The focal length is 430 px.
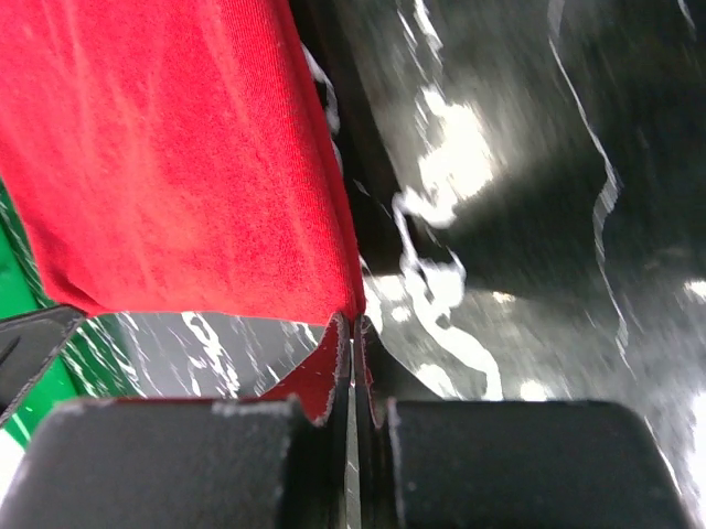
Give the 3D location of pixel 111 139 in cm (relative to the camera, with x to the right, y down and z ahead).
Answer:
(-10.8, -5.7, 18.9)

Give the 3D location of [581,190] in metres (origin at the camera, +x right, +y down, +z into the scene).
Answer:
(0.059, -0.021, 0.112)

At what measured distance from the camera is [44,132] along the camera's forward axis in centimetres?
22.3

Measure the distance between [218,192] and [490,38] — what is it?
0.106m

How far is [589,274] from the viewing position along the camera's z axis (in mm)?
121

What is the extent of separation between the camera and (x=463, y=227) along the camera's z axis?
135 millimetres

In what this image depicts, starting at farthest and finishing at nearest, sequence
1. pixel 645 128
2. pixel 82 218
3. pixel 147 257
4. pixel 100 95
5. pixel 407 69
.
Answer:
pixel 82 218
pixel 147 257
pixel 100 95
pixel 407 69
pixel 645 128

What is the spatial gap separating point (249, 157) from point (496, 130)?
0.264 feet

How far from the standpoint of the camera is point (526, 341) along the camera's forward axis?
0.465ft

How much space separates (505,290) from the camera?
138 mm

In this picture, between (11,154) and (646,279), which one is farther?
(11,154)

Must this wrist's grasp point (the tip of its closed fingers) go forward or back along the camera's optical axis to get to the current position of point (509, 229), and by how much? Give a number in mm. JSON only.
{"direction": "back", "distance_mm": 21}

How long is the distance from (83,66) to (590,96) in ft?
0.619

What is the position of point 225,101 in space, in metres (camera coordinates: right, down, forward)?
(-0.044, -0.055, 0.142)

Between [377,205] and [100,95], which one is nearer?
[377,205]

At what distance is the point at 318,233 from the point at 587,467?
0.114 m

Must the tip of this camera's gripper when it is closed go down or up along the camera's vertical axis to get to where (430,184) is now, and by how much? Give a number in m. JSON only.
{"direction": "up", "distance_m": 0.046}

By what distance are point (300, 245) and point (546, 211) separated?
0.253 feet

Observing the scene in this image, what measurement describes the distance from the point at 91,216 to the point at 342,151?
0.163 metres

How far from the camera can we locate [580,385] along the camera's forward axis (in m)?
0.138

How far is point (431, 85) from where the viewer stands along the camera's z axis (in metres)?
0.120

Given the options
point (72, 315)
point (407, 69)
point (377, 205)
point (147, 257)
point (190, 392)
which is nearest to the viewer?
point (407, 69)

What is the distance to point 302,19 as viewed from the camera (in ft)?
0.434

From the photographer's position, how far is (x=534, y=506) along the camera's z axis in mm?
29

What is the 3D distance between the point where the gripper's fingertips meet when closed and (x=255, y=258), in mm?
47

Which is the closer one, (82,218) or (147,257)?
(147,257)

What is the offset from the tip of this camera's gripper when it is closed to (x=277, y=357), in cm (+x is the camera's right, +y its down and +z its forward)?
(-4.1, 2.8, 8.3)
